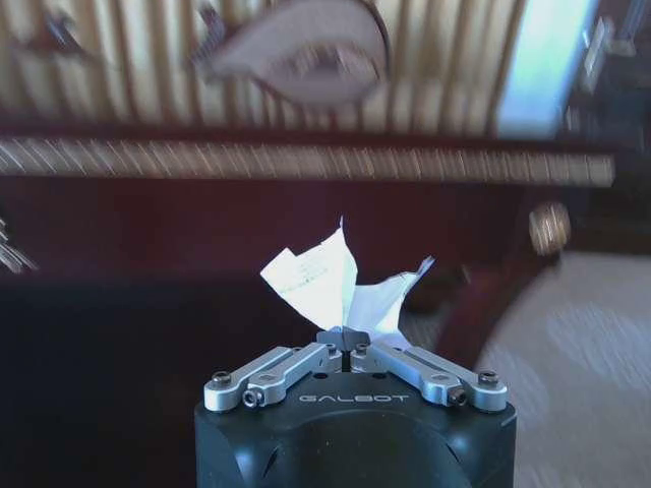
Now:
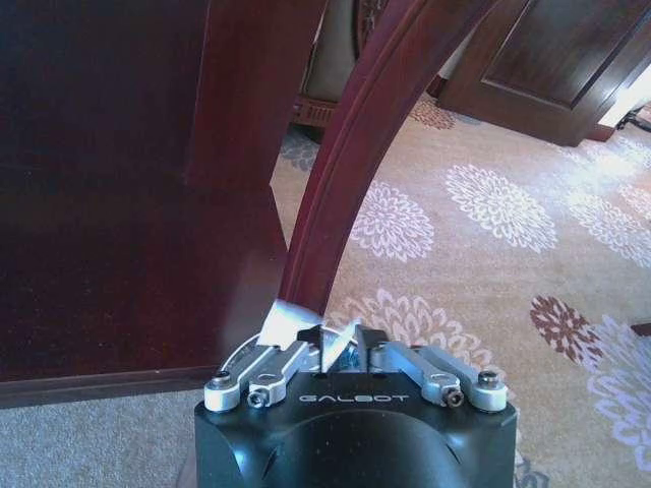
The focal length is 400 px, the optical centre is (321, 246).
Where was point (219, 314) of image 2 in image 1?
out of view
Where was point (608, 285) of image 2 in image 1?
out of view
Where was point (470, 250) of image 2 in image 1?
[592, 404]
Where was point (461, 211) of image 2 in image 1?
[571, 361]
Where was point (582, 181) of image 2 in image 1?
out of view
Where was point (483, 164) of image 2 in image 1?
[583, 301]
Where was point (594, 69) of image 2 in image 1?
out of view
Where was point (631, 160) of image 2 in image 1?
out of view
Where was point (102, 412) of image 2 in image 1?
out of view
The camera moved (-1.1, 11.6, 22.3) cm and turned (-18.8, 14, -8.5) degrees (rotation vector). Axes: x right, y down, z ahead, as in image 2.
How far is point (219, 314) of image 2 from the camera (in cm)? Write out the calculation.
In image 1: out of view, so can't triangulate
Depth ≈ 65.8 cm
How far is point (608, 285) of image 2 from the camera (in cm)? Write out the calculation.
In image 1: out of view, so can't triangulate
Depth ≈ 127.2 cm
